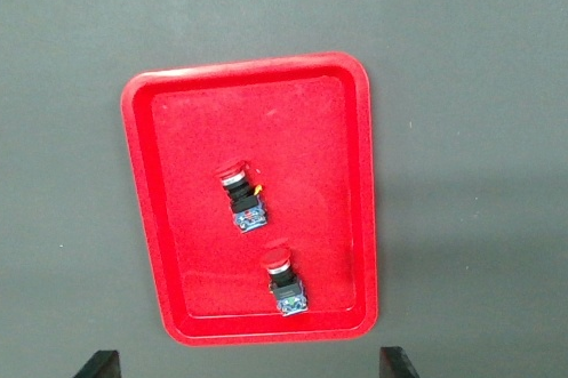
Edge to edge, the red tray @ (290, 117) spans 26.6 cm.
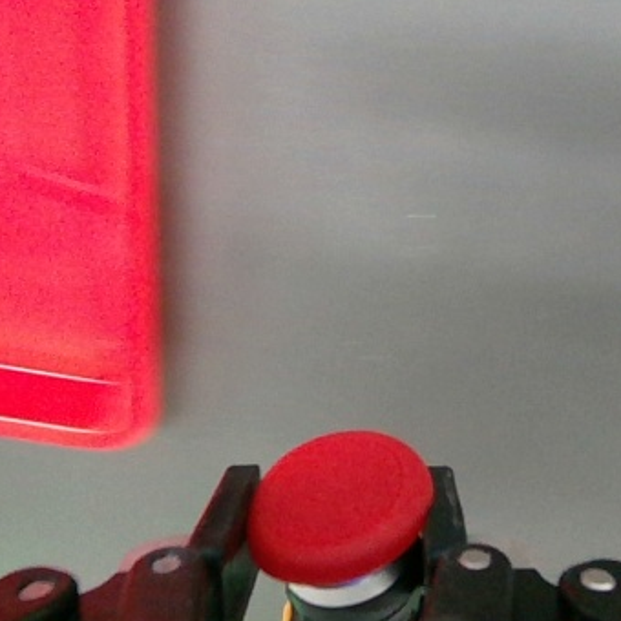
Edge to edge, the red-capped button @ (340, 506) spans 3.4 cm.
